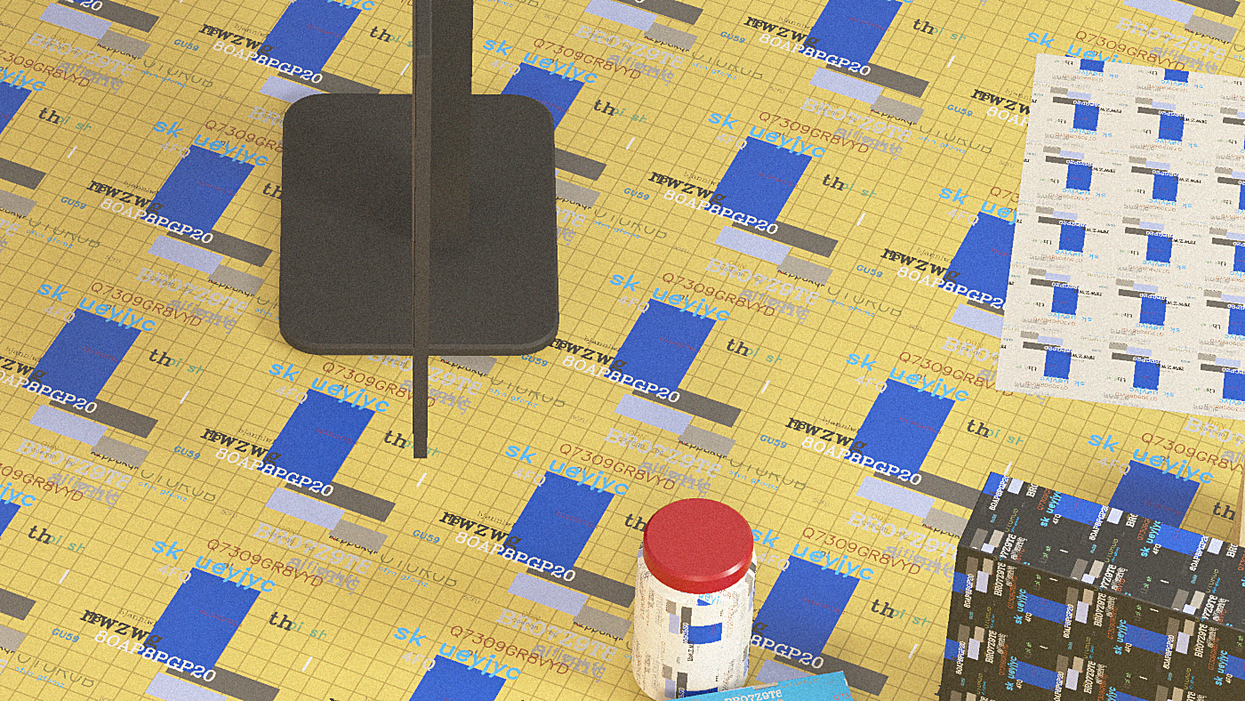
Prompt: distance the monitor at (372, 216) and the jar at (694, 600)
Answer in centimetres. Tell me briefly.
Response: About 44 cm apart.

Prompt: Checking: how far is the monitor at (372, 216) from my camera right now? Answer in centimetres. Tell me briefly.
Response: Close to 334 cm.

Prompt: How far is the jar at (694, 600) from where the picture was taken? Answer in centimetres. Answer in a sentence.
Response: It's 302 cm away.

